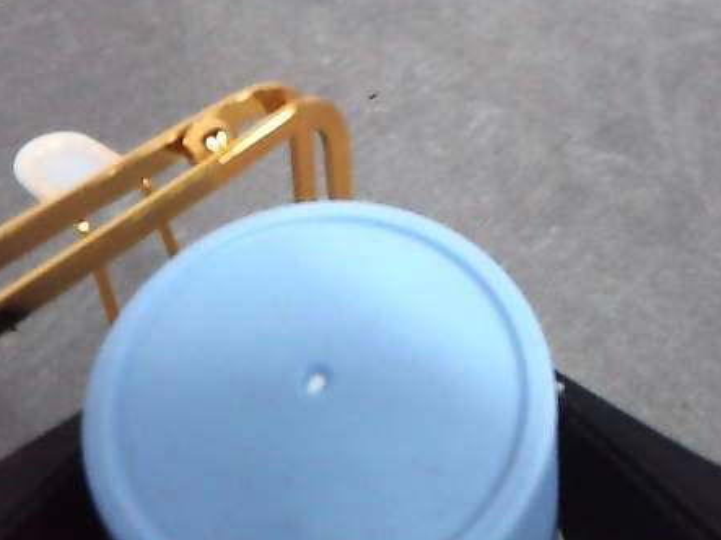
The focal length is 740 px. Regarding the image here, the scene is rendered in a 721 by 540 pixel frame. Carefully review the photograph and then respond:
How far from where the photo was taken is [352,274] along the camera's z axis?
0.10 metres

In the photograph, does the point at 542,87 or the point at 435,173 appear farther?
the point at 542,87

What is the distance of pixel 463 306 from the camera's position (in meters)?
0.09

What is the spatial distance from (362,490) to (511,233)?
282 mm

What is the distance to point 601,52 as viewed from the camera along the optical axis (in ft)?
1.46

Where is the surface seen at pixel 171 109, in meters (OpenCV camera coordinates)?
(-0.109, -0.093, 0.423)

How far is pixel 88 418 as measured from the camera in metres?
0.09

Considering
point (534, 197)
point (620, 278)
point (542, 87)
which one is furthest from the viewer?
point (542, 87)

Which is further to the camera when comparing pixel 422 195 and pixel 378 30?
pixel 378 30

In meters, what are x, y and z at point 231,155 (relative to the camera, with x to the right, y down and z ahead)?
(-0.022, -0.020, 0.124)

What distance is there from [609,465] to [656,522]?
0.035 feet

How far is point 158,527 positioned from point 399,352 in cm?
3.3

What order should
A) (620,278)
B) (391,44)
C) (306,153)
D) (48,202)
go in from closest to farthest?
(48,202), (306,153), (620,278), (391,44)

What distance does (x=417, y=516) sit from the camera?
0.08 m

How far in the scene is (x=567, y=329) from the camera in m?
0.31

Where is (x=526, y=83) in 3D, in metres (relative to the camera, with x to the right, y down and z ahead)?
(0.096, -0.108, 0.428)

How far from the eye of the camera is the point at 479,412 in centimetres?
8.5

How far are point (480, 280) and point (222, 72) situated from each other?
385 millimetres

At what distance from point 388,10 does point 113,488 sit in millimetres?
454

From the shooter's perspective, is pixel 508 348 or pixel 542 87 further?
pixel 542 87

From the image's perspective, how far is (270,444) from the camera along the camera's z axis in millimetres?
84

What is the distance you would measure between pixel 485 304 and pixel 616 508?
3.3 cm

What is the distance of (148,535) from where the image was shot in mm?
78
